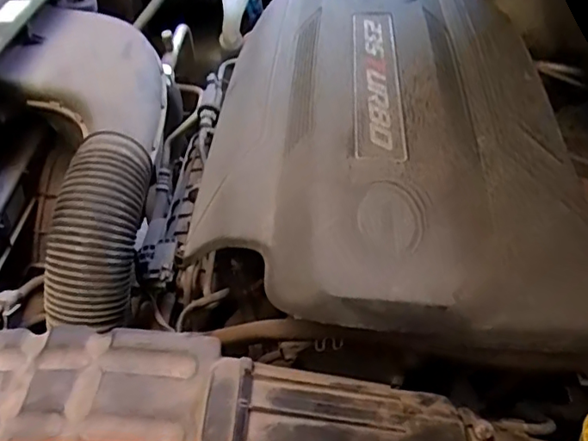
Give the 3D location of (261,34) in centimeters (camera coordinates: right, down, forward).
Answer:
(-4.2, -23.5, 73.0)

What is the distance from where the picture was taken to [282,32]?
69.5 cm

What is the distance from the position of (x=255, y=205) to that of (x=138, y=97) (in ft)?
0.873

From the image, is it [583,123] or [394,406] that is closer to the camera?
[394,406]

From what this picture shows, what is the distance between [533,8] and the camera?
0.891m

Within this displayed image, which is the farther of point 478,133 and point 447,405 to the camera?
point 478,133

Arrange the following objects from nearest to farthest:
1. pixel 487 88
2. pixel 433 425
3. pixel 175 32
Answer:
1. pixel 433 425
2. pixel 487 88
3. pixel 175 32

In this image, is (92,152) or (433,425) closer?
(433,425)

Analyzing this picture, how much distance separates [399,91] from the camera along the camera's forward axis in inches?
22.49

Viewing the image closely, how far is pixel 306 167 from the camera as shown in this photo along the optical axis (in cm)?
49.1

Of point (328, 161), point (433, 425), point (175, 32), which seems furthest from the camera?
point (175, 32)

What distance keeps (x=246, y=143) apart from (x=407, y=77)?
0.176m

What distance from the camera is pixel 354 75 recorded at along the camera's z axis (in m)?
0.588

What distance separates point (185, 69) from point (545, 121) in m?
0.646

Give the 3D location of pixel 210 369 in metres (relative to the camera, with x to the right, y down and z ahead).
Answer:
(-0.057, 0.103, 0.384)

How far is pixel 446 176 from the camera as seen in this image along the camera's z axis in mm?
486

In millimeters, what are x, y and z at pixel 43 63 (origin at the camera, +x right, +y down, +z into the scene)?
(-284, -179, 631)

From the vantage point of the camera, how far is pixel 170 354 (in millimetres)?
394

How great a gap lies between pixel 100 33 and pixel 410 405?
1.639 ft

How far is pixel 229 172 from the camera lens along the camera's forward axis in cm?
52.9

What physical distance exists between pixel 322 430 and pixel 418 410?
7.0cm

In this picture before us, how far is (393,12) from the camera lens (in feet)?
2.245

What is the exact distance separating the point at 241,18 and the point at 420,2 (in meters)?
0.319
